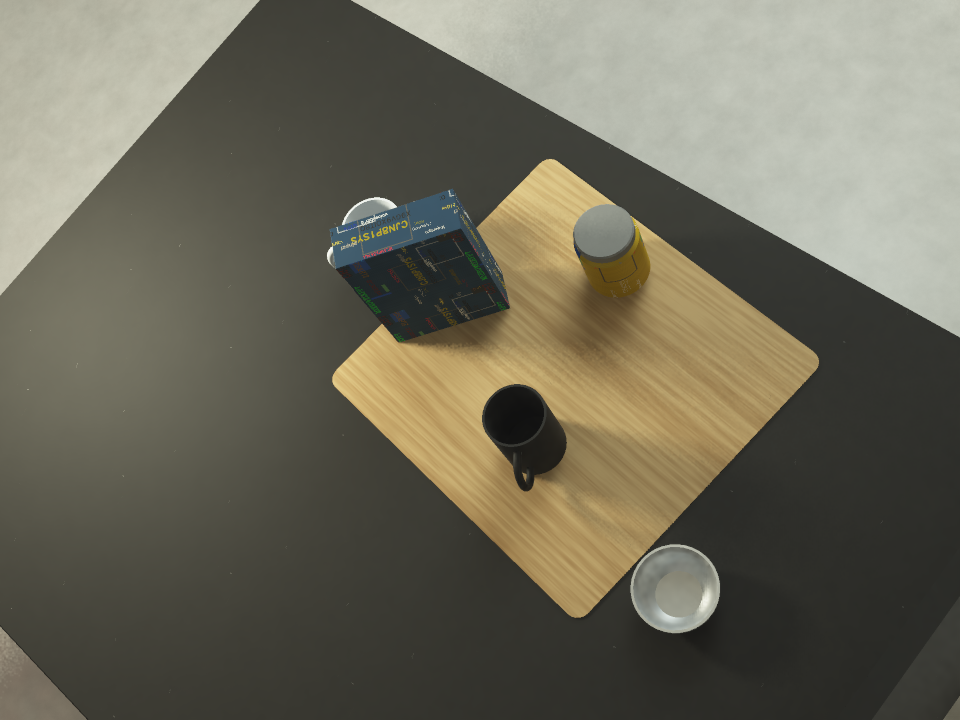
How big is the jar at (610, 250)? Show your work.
Actual span ≈ 12.4 cm
Edge pixels: (595, 206), (626, 295)
Span in the image = √((626 − 595)² + (295 − 206)²) = 94 px
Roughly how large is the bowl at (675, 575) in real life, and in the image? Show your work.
Actual span ≈ 9.9 cm
Edge pixels: (675, 544), (675, 632)
Span in the image = 632 − 544 = 88 px
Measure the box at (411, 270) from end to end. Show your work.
Actual span ≈ 17.3 cm
Edge pixels: (354, 290), (486, 246)
Span in the image = √((486 − 354)² + (290 − 246)²) = 139 px
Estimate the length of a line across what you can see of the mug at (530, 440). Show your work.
Actual span ≈ 12.1 cm
Edge pixels: (499, 389), (548, 470)
Span in the image = √((548 − 499)² + (470 − 389)²) = 95 px
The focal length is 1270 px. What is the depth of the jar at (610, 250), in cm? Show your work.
Depth = focal length × actual span ÷ span in the image = 1270 × 12.4 ÷ 94 = 167.5 cm
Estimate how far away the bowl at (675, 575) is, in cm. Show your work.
Depth = focal length × actual span ÷ span in the image = 1270 × 9.9 ÷ 88 = 142.9 cm
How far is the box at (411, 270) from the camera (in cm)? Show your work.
Depth = focal length × actual span ÷ span in the image = 1270 × 17.3 ÷ 139 = 158.1 cm
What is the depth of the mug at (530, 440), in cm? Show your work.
Depth = focal length × actual span ÷ span in the image = 1270 × 12.1 ÷ 95 = 161.8 cm
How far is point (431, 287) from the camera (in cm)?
158.3
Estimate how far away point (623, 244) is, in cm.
153.5
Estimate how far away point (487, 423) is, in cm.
151.1
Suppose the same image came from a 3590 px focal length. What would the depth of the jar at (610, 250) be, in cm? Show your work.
Depth = focal length × actual span ÷ span in the image = 3590 × 12.4 ÷ 94 = 473.6 cm
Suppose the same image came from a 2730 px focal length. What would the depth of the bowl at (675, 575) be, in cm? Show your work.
Depth = focal length × actual span ÷ span in the image = 2730 × 9.9 ÷ 88 = 307.1 cm
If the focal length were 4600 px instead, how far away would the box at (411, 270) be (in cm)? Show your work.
Depth = focal length × actual span ÷ span in the image = 4600 × 17.3 ÷ 139 = 572.5 cm
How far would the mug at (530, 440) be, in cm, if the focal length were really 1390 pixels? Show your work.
Depth = focal length × actual span ÷ span in the image = 1390 × 12.1 ÷ 95 = 177.0 cm
